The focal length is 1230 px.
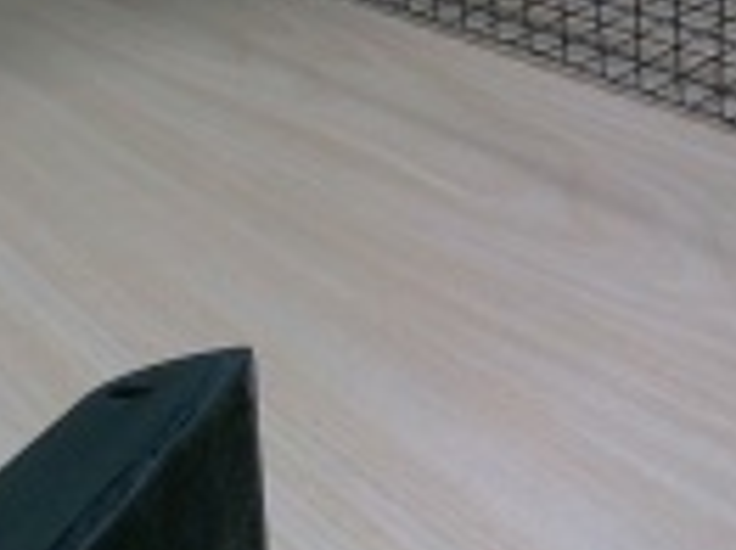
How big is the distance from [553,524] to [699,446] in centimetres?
2.9

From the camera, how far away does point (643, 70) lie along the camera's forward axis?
0.32 meters

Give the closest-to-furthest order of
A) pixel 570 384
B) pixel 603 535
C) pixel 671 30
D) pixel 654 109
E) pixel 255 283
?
pixel 603 535 < pixel 570 384 < pixel 255 283 < pixel 654 109 < pixel 671 30

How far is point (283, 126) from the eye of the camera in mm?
320

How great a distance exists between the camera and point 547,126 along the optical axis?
0.30m

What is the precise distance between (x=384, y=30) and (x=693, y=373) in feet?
0.62

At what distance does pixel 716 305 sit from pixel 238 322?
0.303 feet

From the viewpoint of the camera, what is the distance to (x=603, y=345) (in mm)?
222

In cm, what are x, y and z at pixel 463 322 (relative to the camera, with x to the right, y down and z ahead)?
(1.9, 0.9, 23.5)

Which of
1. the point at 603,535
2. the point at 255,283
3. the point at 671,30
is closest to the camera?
the point at 603,535

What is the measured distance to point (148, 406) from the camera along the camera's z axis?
8.9 cm

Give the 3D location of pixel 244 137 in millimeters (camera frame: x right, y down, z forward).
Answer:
(-29, -34, 317)

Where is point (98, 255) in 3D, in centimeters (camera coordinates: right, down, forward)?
(-5.5, -0.4, 27.6)

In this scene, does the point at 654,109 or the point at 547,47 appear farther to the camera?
the point at 547,47

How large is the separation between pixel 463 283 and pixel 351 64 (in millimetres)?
121

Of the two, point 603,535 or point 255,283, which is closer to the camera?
point 603,535

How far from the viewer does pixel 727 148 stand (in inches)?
10.98

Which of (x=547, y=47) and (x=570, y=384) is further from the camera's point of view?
(x=547, y=47)

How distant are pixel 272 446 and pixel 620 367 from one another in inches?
2.43

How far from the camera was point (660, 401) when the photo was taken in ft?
0.67

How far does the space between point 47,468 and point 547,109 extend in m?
0.24

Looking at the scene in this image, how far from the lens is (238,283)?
258 mm

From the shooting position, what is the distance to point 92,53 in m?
0.38
